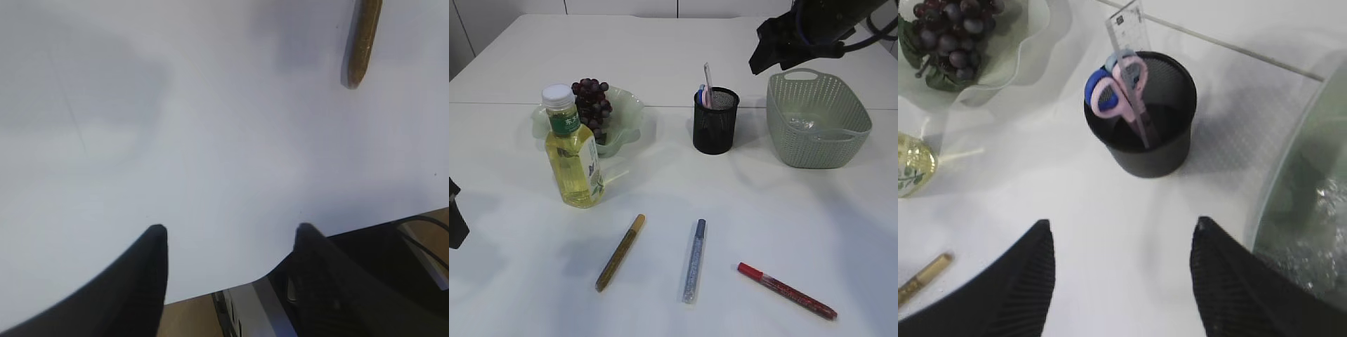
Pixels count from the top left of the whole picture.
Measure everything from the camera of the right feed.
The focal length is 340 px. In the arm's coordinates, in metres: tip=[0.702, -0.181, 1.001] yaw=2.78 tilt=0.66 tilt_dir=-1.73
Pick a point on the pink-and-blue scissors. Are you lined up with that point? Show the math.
Pink-and-blue scissors: at (1109, 92)
Spot straight below the gripper: (1151, 228)
Error right in the image ≈ -0.023 m
Error up in the image ≈ 0.098 m
Image right, in the arm's axes = (cos(yaw), sin(yaw)) = (cos(2.78), sin(2.78)) = (-0.935, 0.354)
Image up, in the arm's axes = (-sin(yaw), cos(yaw)) = (-0.354, -0.935)
Move = error right * image right + error up * image up = -0.023 * (-0.935, 0.354) + 0.098 * (-0.354, -0.935) = (-0.013, -0.100) m
Goal = tip + move = (0.702, -0.181) + (-0.013, -0.100) = (0.689, -0.281) m
Length of the move = sqrt((-0.013)^2 + (-0.100)^2) = 0.101 m
Lined up (within 0.02 m)? 0.101 >= 0.02, so no
